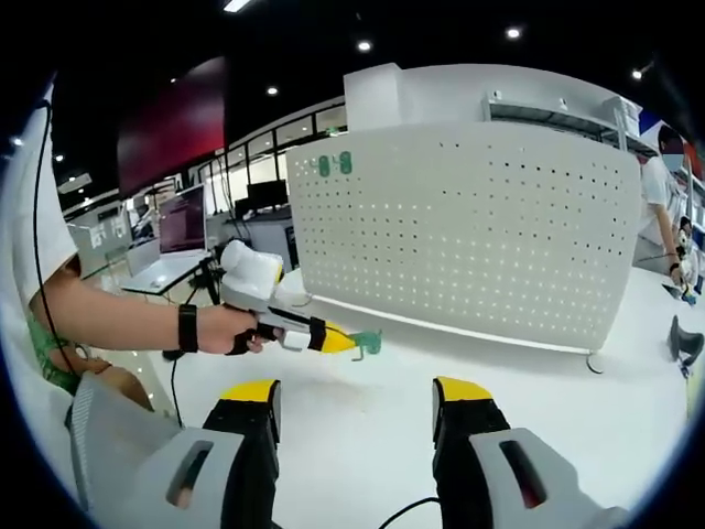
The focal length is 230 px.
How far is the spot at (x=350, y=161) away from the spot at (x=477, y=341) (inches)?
16.2
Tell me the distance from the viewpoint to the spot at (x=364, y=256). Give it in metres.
0.465
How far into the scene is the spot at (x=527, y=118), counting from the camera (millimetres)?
1509
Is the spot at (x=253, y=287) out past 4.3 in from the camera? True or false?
true
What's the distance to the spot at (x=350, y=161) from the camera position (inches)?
15.7
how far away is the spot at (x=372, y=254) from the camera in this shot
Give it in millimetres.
452
